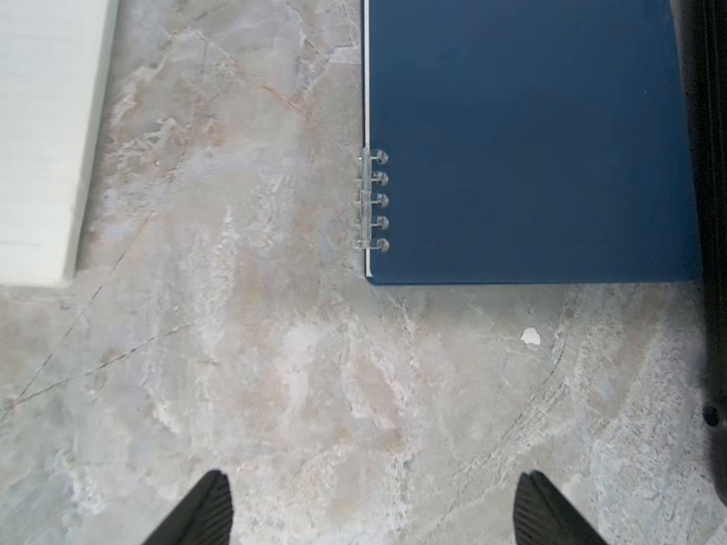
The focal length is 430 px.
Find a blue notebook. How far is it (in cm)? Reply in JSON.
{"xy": [527, 162], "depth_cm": 20.8}
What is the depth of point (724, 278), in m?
0.180
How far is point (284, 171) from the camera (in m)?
0.203
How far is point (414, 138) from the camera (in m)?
0.207
